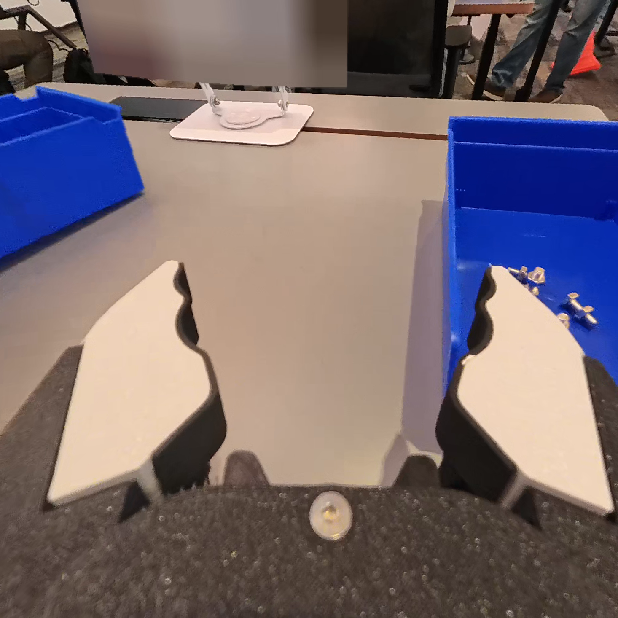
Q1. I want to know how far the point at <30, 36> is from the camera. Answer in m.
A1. ~2.000 metres

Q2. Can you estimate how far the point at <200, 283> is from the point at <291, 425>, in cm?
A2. ~17.7 centimetres

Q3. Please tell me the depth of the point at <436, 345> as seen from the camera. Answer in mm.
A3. ~279 millimetres

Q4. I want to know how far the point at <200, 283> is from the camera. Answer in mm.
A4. ~353 millimetres

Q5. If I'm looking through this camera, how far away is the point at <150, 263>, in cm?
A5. ~37.8 centimetres

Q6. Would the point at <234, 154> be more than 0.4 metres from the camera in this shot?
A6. yes

